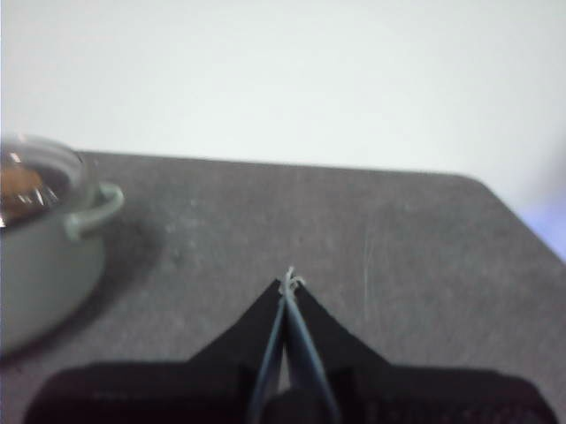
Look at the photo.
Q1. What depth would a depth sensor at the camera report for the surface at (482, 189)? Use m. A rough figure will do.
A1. 0.76 m

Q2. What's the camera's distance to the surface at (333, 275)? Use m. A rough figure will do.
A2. 0.49 m

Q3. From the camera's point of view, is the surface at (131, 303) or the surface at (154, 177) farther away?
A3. The surface at (154, 177)

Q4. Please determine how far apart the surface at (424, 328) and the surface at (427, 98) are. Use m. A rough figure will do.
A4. 0.46 m

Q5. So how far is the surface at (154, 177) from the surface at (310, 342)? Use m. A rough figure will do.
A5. 0.66 m

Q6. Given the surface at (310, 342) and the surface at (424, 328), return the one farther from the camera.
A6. The surface at (424, 328)

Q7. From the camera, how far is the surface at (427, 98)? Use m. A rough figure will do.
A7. 0.73 m

